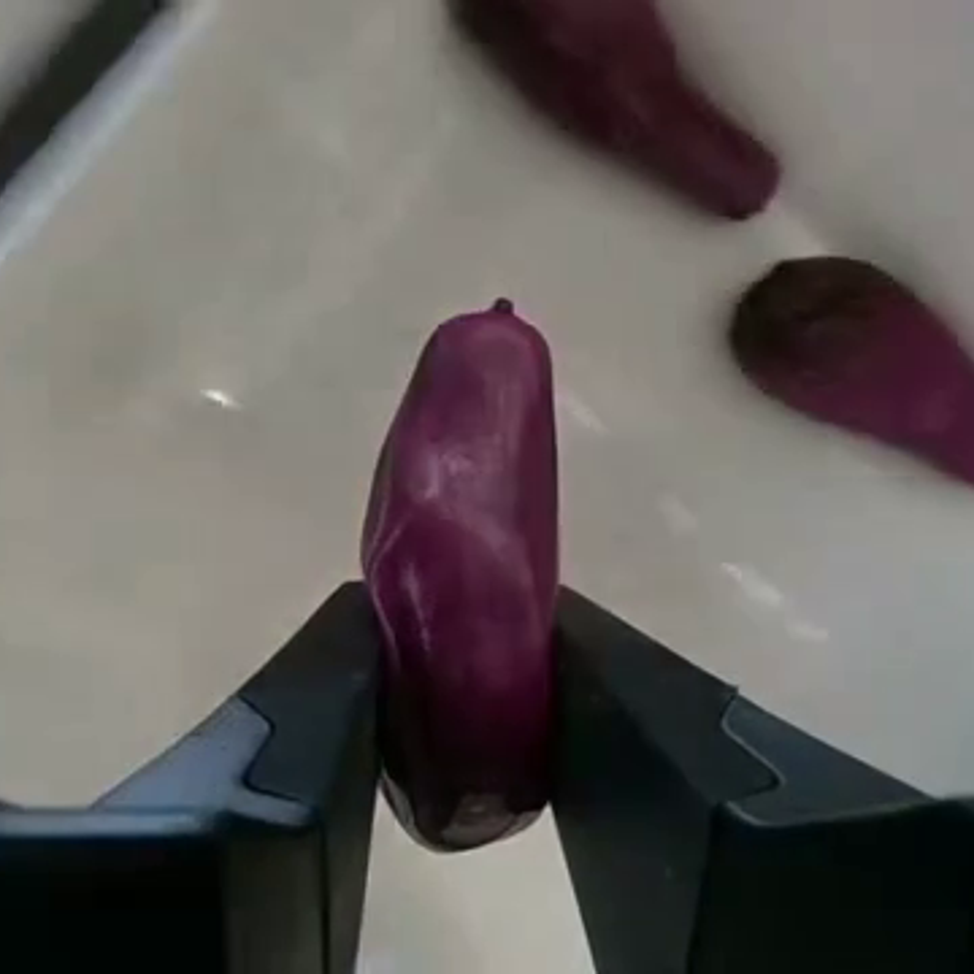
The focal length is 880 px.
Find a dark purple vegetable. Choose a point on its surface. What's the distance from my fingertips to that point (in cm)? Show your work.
Where the fingertips would meet: pixel (478, 640), depth ~ 10.9 cm
Dark purple vegetable: pixel (464, 612), depth ~ 8.6 cm
Ahead = object depth - fingertip depth = 8.6 - 10.9 = -2.3 cm
Right of the fingertips ~ -0.4 cm
Down from the fingertips ~ -0.7 cm
Straight-line distance = sqrt(ahead**2 + right**2 + down**2) = sqrt((-2.3)**2 + (-0.4)**2 + (-0.7)**2) = 2.4 cm
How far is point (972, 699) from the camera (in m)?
0.175
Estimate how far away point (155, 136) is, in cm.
15.4
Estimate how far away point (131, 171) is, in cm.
15.4
